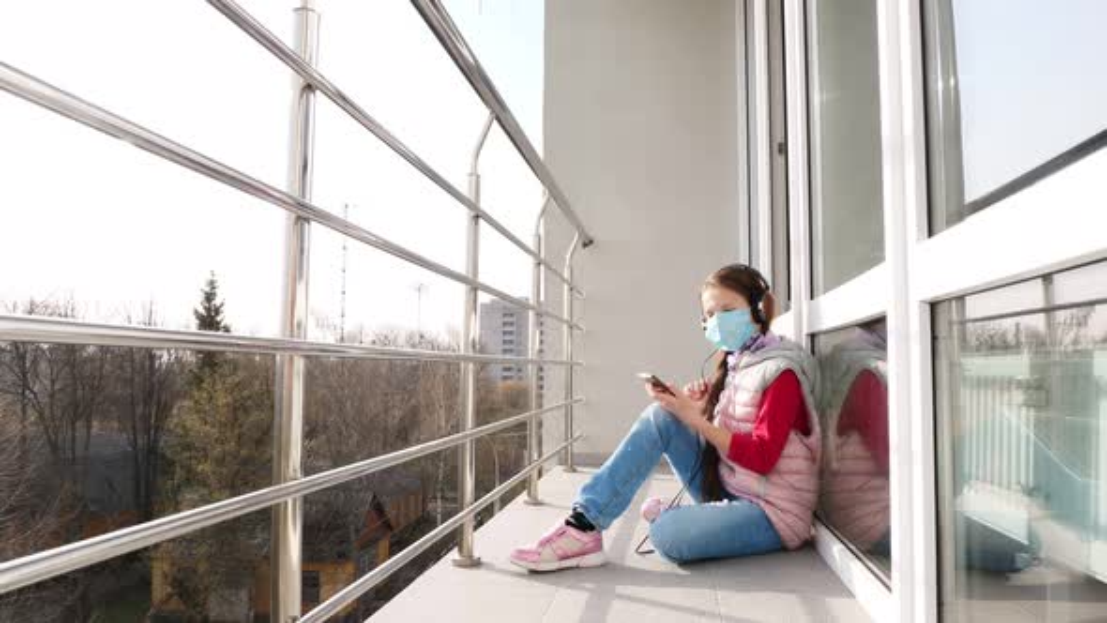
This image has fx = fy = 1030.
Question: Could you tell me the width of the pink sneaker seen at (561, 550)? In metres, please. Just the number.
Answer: 0.1

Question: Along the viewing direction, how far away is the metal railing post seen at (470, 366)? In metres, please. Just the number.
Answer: 2.4

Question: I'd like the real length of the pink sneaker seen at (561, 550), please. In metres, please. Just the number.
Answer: 0.2

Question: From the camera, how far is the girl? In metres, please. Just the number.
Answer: 2.5

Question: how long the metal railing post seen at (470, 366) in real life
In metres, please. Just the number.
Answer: 1.0

